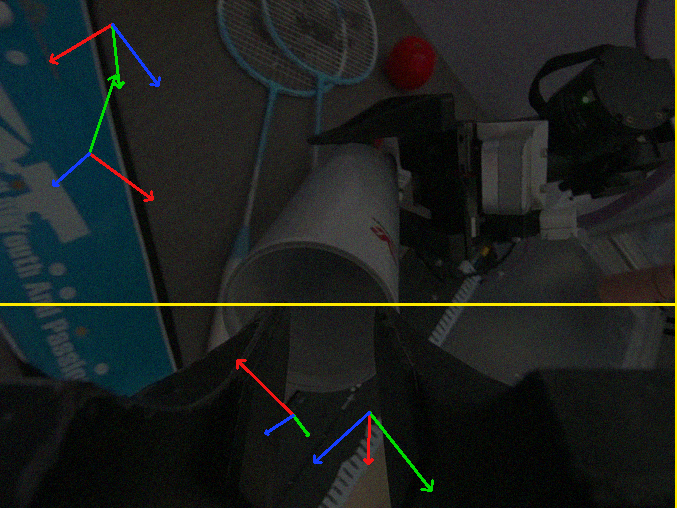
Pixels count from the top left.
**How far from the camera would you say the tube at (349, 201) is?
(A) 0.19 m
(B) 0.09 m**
(A) 0.19 m

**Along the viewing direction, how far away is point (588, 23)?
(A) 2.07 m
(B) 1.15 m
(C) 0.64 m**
(C) 0.64 m

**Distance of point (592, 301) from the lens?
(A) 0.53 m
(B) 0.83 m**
(B) 0.83 m

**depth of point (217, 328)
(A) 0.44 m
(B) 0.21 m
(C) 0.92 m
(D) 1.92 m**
(A) 0.44 m

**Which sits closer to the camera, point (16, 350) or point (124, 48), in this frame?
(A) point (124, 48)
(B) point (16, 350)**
(B) point (16, 350)

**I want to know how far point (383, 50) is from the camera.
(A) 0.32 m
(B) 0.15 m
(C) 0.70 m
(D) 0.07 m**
(C) 0.70 m

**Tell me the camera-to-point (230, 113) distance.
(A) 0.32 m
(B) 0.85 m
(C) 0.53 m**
(C) 0.53 m

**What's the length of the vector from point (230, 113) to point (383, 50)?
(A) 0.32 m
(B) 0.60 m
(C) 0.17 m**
(A) 0.32 m

